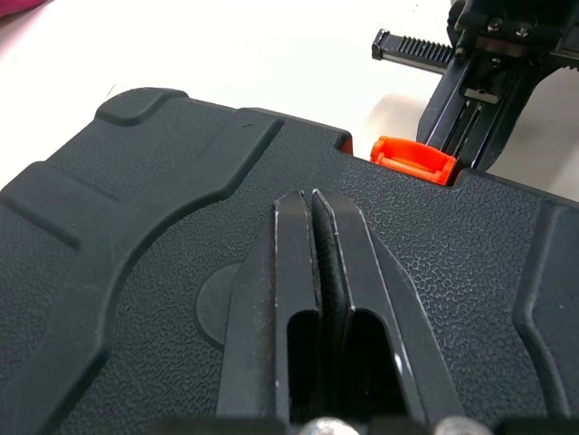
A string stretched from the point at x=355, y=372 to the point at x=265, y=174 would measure 8 centimeters.
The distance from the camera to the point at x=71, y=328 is 9 centimeters.
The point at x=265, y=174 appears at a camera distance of 12 centimeters.
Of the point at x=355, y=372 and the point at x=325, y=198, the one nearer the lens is the point at x=355, y=372.
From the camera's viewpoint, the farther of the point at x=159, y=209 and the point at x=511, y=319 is the point at x=159, y=209.
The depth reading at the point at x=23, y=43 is 31 centimeters.
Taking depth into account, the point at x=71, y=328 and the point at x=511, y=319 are 11 centimeters apart.
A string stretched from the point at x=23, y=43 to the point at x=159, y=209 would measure 32 centimeters.
